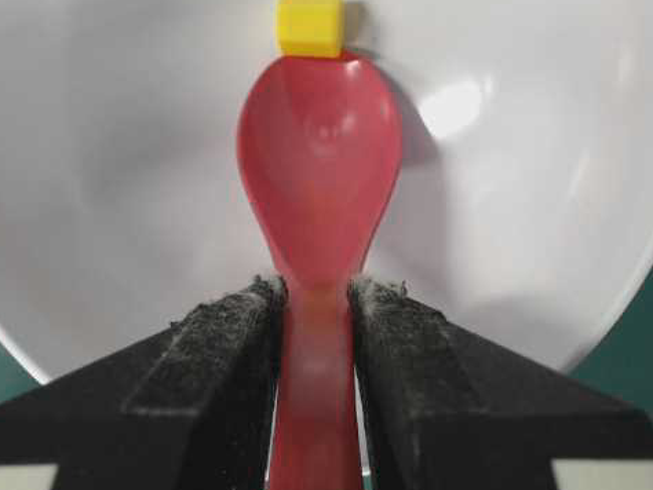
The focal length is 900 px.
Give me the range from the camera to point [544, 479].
Estimated at 77 mm.

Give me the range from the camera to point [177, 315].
Estimated at 210 mm.

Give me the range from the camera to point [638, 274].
Estimated at 162 mm.

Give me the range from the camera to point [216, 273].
Estimated at 220 mm.

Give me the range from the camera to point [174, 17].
Estimated at 222 mm.

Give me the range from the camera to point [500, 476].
Estimated at 77 mm.

